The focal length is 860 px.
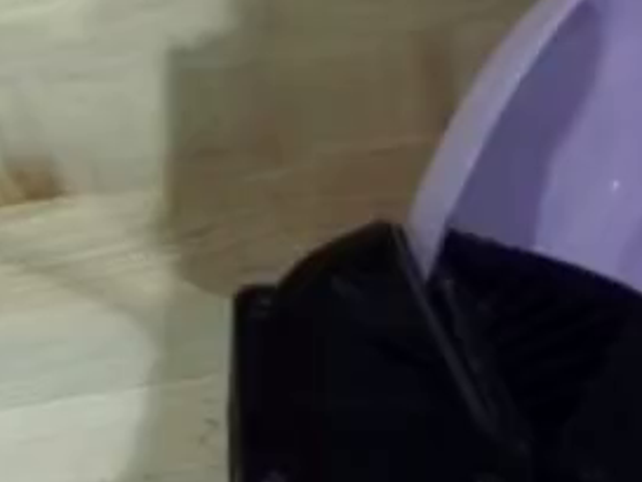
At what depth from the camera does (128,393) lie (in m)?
0.37

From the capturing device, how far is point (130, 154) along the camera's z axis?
33.7 centimetres

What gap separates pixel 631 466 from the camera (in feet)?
0.43

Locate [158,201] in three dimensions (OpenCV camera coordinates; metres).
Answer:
(-0.067, -0.016, 0.347)

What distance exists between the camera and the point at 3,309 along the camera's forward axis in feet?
1.14

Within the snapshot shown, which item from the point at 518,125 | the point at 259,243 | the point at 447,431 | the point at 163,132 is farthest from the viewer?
the point at 259,243

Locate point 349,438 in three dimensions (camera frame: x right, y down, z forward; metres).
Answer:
(0.004, 0.029, 0.129)

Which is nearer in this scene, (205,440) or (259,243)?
(259,243)

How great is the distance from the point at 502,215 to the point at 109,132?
6.86 inches

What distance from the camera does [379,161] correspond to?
361 millimetres

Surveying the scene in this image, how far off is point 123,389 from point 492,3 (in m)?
0.22

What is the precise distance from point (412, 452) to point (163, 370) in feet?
0.86

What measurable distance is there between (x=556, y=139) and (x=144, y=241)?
0.19 m

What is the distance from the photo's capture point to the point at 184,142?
0.34m

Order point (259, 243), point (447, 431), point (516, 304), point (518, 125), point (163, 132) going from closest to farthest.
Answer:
point (447, 431), point (516, 304), point (518, 125), point (163, 132), point (259, 243)

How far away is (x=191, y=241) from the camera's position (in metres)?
0.36

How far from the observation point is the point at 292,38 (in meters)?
0.34

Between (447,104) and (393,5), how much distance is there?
0.155ft

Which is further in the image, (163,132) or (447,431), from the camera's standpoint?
(163,132)

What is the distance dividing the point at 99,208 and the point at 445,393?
232 mm

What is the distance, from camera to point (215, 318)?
1.214 ft

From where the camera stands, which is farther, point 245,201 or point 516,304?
point 245,201

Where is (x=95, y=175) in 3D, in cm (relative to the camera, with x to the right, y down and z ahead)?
(-9.1, -2.7, 33.7)
